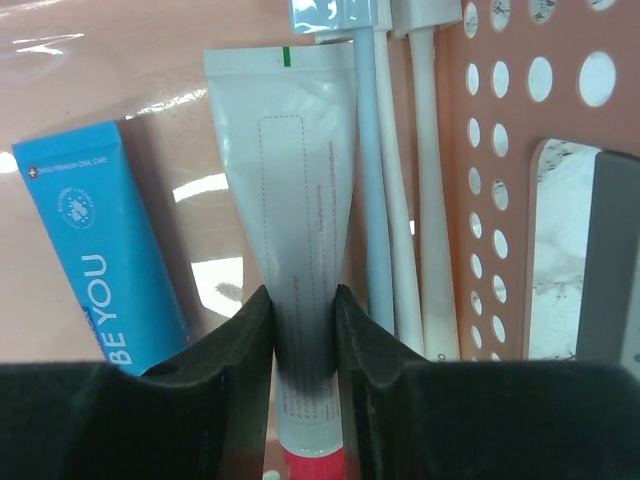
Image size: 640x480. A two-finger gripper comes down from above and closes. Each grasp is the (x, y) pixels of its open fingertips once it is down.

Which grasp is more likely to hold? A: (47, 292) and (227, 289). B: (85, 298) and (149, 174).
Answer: A

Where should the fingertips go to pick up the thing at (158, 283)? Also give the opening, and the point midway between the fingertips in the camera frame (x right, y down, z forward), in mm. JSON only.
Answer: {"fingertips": [[37, 251], [193, 229]], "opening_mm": 58, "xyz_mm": [-75, -1, 140]}

